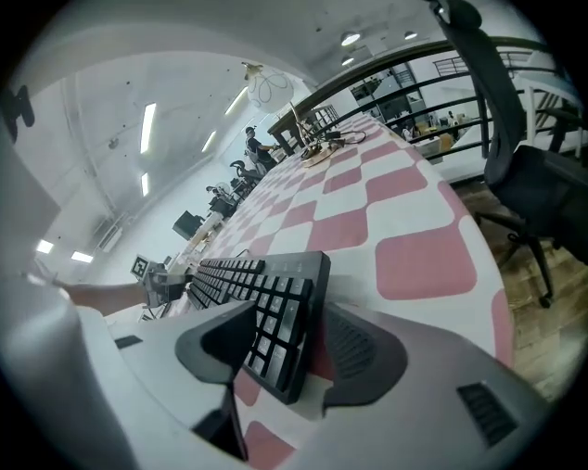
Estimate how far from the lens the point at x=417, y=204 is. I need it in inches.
Somewhere near 5.2 inches.
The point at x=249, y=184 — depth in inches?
I'd estimate 211.2 inches.
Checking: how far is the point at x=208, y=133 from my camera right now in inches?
Its depth is about 185.7 inches.
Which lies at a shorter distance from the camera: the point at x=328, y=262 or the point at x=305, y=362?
The point at x=305, y=362 sits closer.
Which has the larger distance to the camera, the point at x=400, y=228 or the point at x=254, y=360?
That would be the point at x=400, y=228.
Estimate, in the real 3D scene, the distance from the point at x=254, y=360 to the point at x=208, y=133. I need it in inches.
That's roughly 294.4 inches.
